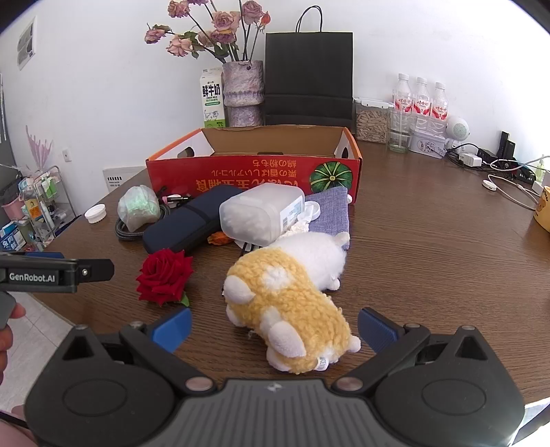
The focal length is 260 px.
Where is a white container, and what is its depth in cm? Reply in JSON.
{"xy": [256, 216], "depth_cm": 25.8}
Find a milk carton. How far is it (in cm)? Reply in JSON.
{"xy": [210, 79], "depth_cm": 67.9}
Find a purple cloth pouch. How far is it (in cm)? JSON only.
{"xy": [333, 221], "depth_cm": 30.8}
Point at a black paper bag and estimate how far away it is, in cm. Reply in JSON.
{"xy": [308, 67], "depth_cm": 58.4}
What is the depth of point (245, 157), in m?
0.341
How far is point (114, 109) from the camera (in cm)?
90.9
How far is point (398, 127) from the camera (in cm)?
58.4
